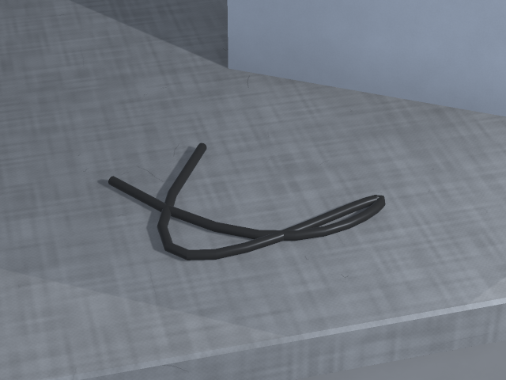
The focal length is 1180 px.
Looking at this photo, what's the depth of the spot at pixel (273, 0) in cm?
76.5 cm

Camera distance of the spot at pixel (109, 80) in cm?
79.2 cm

How far does the spot at pixel (118, 220) lie from the point of view of this shot in cm?
66.0 cm

Has the spot at pixel (233, 10) got more than 32 cm of space between it and the camera? Return a boolean.
True

nearer the camera? the spot at pixel (138, 315) or the spot at pixel (337, 9)
The spot at pixel (138, 315)

Roughly how far is the spot at pixel (443, 1) from the spot at pixel (118, 220) in the actual scene in cm?
24.3 cm

What is the distance between the camera and the spot at pixel (443, 1) in cm?
72.5 cm

